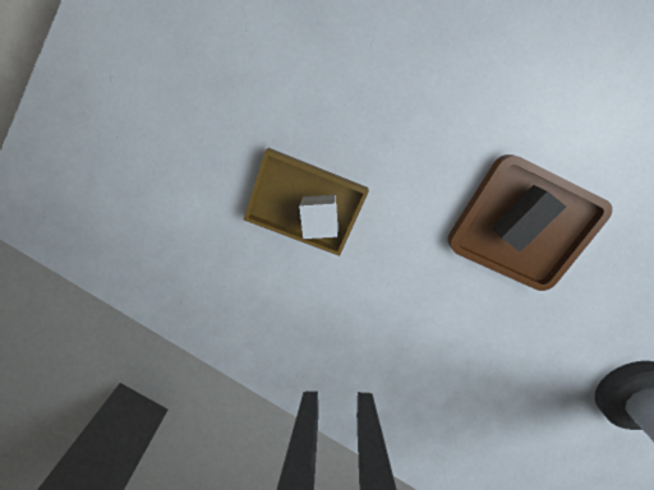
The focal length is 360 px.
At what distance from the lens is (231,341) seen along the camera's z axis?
0.428 m

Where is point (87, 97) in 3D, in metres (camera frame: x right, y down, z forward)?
(-0.218, -0.134, 0.328)

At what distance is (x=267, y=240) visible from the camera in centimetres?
37.5

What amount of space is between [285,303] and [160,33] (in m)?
0.280

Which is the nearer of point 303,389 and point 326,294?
point 326,294

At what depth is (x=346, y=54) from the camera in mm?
306

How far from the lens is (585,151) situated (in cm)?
32.8

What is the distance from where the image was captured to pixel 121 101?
1.077 feet

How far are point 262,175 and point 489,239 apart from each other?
0.233m

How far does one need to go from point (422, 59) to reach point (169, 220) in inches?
11.18

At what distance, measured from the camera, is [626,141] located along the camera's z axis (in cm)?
32.4

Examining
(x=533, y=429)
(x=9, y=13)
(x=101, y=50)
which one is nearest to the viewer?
(x=101, y=50)

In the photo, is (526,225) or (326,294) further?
(326,294)

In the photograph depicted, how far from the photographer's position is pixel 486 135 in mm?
327

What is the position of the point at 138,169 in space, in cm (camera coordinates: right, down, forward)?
(-18.4, -7.4, 35.2)

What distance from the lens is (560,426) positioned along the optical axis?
459 millimetres

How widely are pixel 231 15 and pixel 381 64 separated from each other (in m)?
0.130

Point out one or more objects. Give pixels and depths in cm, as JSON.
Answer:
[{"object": "block", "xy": [318, 216], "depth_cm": 32.6}, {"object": "tray", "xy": [290, 188], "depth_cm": 35.0}]
